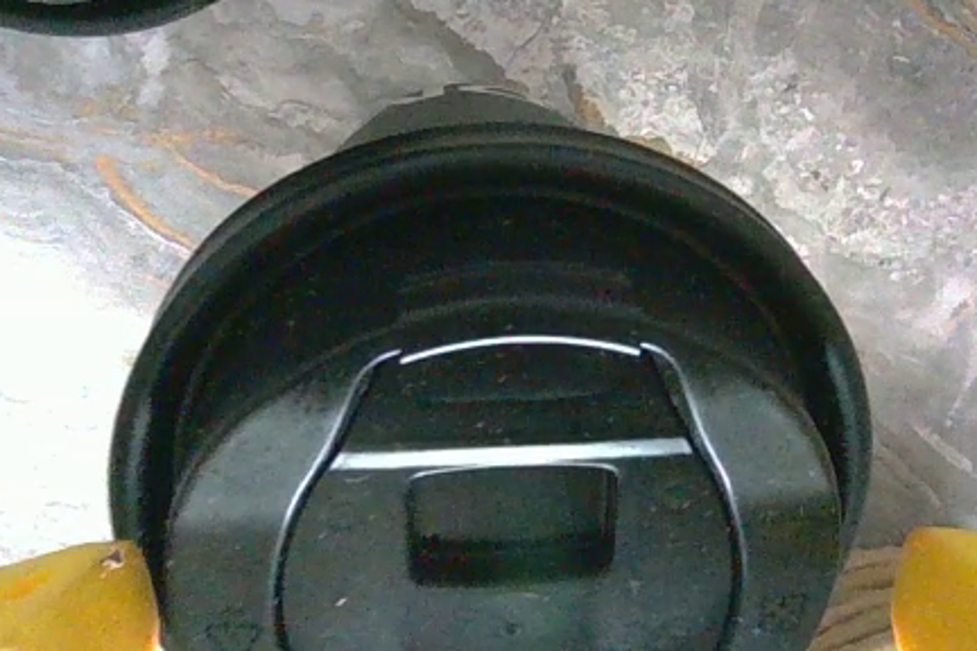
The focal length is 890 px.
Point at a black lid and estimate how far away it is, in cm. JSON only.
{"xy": [491, 482], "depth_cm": 8.2}
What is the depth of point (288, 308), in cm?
8.5
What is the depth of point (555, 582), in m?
0.090
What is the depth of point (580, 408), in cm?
8.0
